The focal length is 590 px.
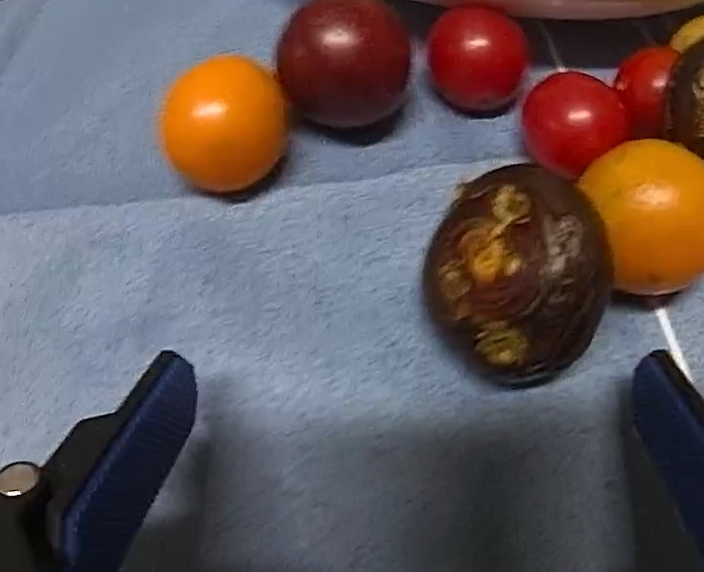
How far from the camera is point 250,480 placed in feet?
0.41

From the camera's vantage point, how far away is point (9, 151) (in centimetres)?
18.0

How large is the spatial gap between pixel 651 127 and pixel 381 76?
75 mm

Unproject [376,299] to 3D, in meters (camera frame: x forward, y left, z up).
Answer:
(0.143, -0.006, -0.003)

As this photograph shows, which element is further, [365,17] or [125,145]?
[125,145]

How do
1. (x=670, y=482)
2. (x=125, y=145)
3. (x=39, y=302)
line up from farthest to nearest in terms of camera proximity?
(x=125, y=145) > (x=39, y=302) > (x=670, y=482)

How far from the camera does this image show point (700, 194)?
11.0 centimetres

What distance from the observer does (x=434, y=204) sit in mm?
153

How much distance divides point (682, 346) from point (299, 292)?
9.5cm

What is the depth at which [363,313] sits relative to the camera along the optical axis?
141mm

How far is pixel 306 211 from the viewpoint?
0.16m

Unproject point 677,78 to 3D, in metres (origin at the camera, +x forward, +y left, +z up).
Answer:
(0.120, -0.079, 0.049)

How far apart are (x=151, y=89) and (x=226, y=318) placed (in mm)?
93

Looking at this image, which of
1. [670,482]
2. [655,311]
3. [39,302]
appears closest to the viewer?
[670,482]

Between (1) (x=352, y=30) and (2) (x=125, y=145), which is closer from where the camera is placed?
(1) (x=352, y=30)

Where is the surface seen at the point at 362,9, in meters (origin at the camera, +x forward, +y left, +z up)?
(0.145, -0.002, 0.074)

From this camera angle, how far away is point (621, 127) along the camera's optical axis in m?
0.14

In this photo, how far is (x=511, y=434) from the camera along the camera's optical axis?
0.12m

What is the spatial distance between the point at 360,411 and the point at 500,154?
82 millimetres

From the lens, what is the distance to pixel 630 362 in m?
0.13

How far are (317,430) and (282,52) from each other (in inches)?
3.88

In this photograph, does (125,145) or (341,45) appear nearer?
(341,45)

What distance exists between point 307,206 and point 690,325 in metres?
0.10
